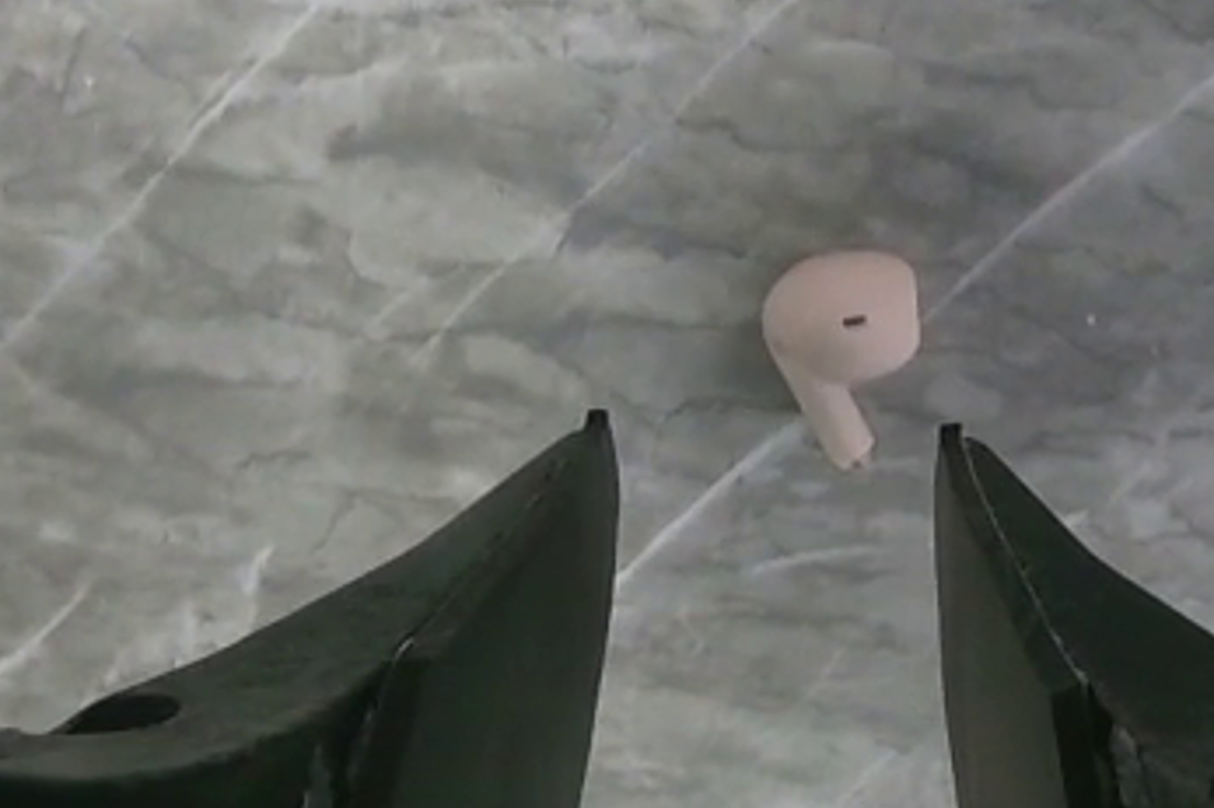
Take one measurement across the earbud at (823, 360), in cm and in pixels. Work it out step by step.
Actual size ≈ 1.5 cm
Edge pixels: (778, 360), (907, 360)
Apparent size = 907 - 778 = 129 px
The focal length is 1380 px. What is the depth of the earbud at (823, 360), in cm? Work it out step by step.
Depth = focal length * actual size / apparent size = 1380 * 1.5 / 129 = 16.0 cm
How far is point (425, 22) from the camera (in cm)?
14.6
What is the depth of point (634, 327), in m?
0.167
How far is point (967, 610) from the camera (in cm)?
11.5
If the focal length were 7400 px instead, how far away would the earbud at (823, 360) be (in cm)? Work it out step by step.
Depth = focal length * actual size / apparent size = 7400 * 1.5 / 129 = 86.0 cm
